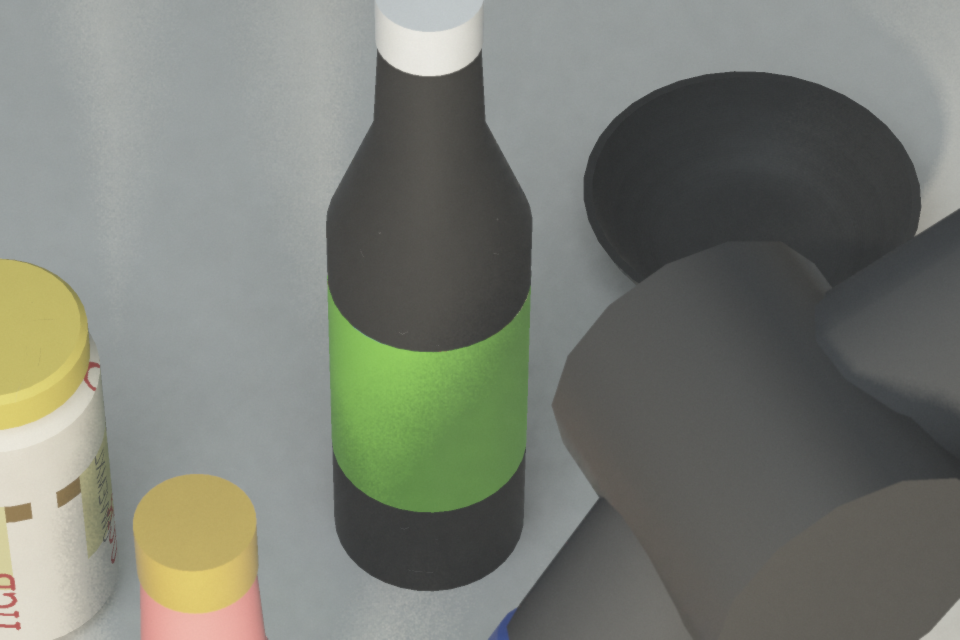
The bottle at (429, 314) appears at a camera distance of 115 cm.
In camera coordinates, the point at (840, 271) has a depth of 133 cm.
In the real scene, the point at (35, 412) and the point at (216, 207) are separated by 22 cm, point to point.
